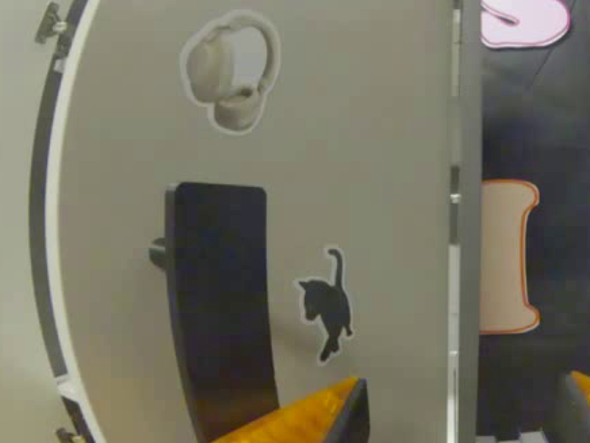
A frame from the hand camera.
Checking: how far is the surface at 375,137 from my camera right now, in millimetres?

246 mm

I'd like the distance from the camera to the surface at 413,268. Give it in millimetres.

278 mm

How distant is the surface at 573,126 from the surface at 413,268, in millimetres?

587 mm

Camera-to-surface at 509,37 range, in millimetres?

680 mm

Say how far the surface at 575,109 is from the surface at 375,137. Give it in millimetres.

614 mm

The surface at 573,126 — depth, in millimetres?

634 mm

